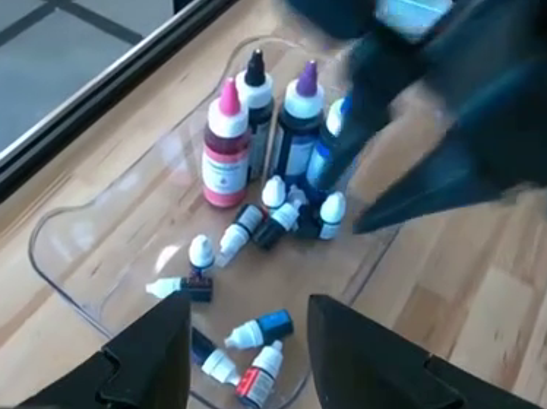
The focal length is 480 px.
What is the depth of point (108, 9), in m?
2.036
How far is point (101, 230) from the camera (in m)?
0.390
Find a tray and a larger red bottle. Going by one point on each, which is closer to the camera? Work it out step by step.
Tray: pixel (110, 244), depth ≈ 38.2 cm
Larger red bottle: pixel (227, 127), depth ≈ 33.0 cm
Depths: 33.0 < 38.2
Closer to the camera: larger red bottle
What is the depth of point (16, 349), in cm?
33.3
